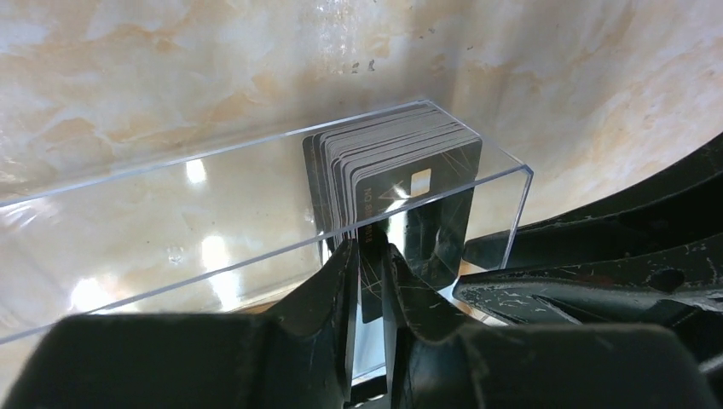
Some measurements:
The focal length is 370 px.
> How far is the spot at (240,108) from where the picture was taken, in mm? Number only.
136
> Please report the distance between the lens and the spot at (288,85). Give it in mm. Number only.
138
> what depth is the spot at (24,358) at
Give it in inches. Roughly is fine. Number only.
6
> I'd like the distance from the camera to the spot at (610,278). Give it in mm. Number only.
124
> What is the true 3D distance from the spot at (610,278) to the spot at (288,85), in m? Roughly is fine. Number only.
0.13
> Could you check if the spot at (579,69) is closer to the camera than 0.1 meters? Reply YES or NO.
NO
